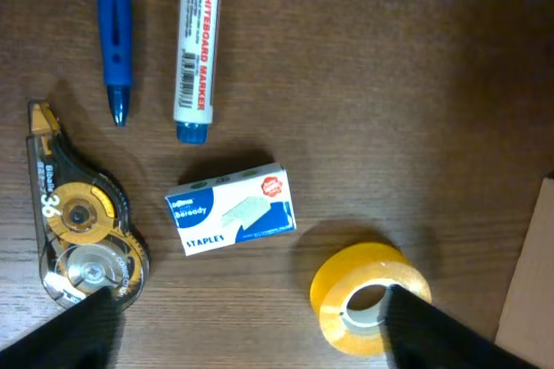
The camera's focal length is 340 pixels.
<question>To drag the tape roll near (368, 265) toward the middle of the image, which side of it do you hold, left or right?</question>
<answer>Left.</answer>
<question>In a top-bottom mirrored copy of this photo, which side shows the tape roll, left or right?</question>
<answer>Right.</answer>
